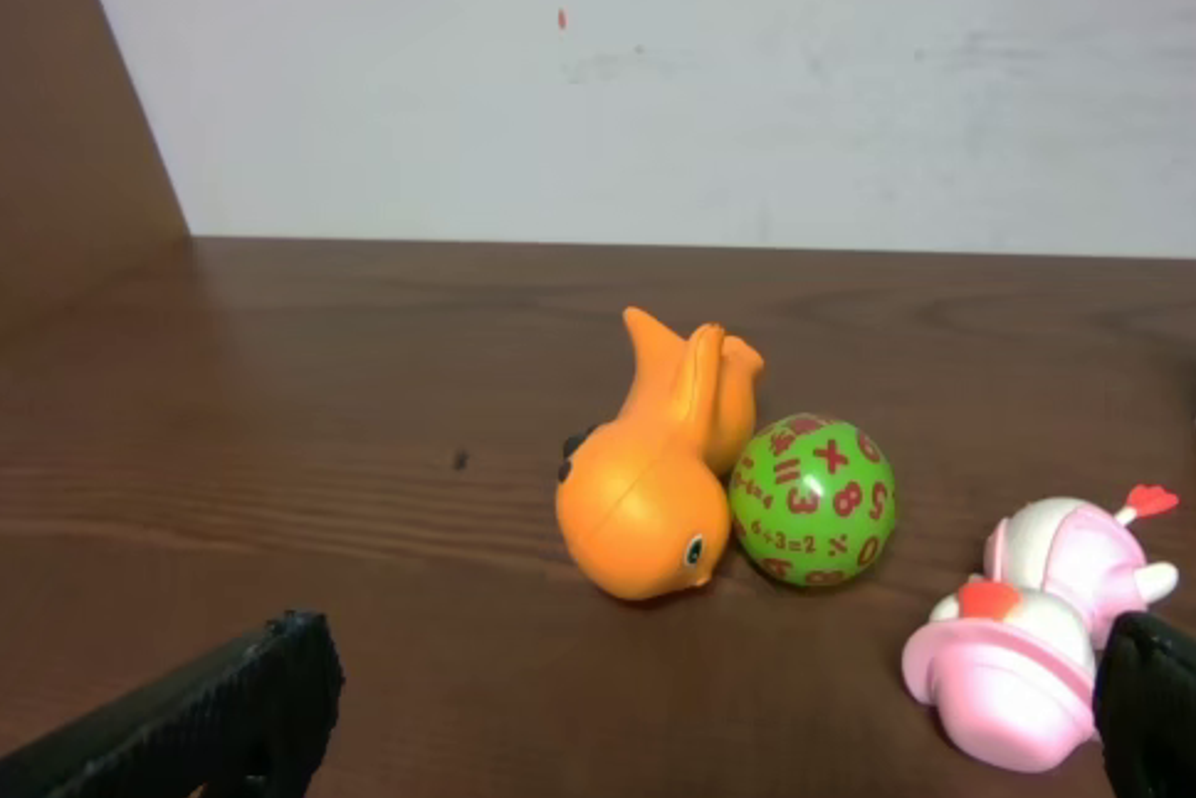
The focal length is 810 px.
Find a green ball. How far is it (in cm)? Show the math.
Location: (814, 505)
Edges: (737, 463), (887, 538)
Span in pixels = sqrt((887 - 737)**2 + (538 - 463)**2) = 168 px
True span ~ 6.4 cm
Depth = focal length * true span / span in pixels = 810 * 6.4 / 168 = 30.9 cm
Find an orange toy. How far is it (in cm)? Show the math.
Location: (638, 502)
Edges: (578, 439), (722, 474)
Span in pixels = sqrt((722 - 578)**2 + (474 - 439)**2) = 148 px
True span ~ 5.9 cm
Depth = focal length * true span / span in pixels = 810 * 5.9 / 148 = 32.3 cm
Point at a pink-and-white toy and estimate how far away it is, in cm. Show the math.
Location: (1068, 554)
Edges: (984, 568), (1174, 568)
Span in pixels = 1174 - 984 = 190 px
True span ~ 6.3 cm
Depth = focal length * true span / span in pixels = 810 * 6.3 / 190 = 26.9 cm
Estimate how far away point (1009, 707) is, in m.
0.240
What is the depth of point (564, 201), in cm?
64.4
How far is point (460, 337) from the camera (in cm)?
52.9
